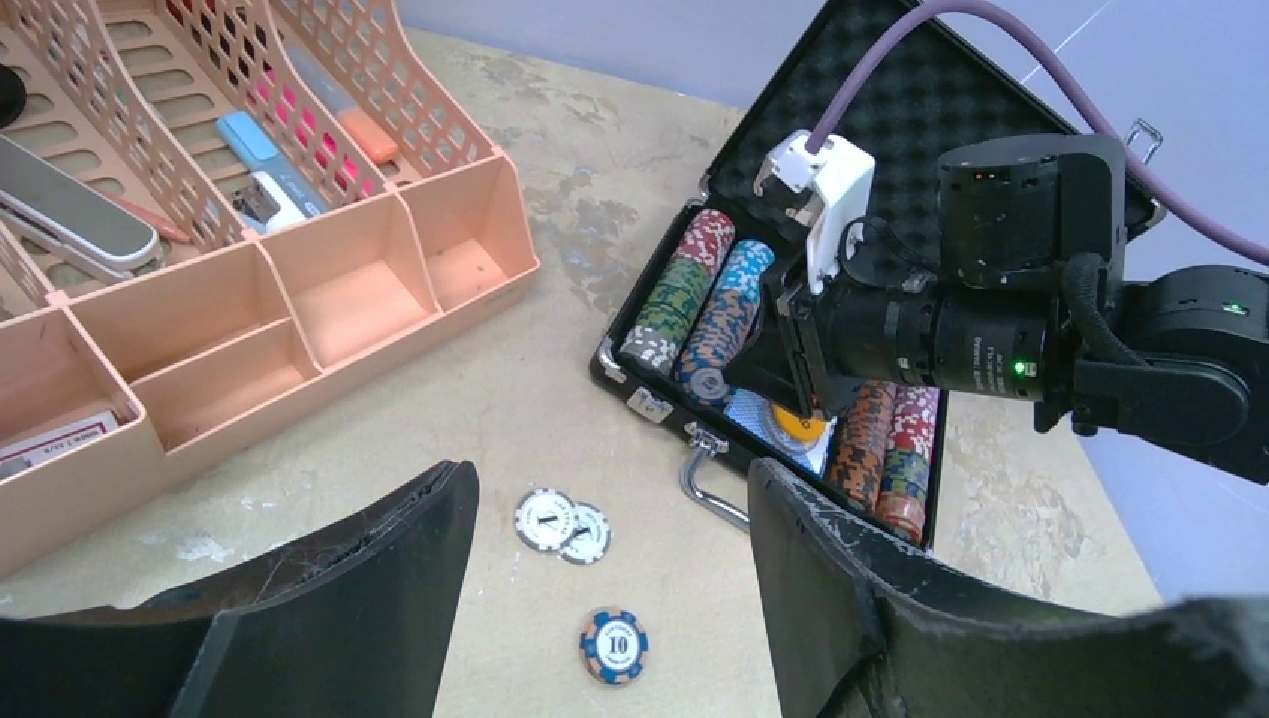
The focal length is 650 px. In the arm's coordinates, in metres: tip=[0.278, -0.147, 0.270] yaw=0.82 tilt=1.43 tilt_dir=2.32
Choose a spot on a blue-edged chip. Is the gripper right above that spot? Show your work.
Blue-edged chip: at (614, 636)
Spot straight below the gripper: (430, 652)
Error right in the image: about 0.104 m
Error up in the image: about 0.015 m
Image right, in the arm's axes = (cos(yaw), sin(yaw)) = (cos(0.82), sin(0.82)) = (0.682, 0.731)
Image up, in the arm's axes = (-sin(yaw), cos(yaw)) = (-0.731, 0.682)
Move = error right * image right + error up * image up = 0.104 * (0.682, 0.731) + 0.015 * (-0.731, 0.682) = (0.060, 0.086) m
New position = tip + move = (0.278, -0.147) + (0.060, 0.086) = (0.338, -0.061) m
Length of the move = sqrt(0.060^2 + 0.086^2) = 0.105 m
Lined up (within 0.02 m)? 0.105 >= 0.02, so no
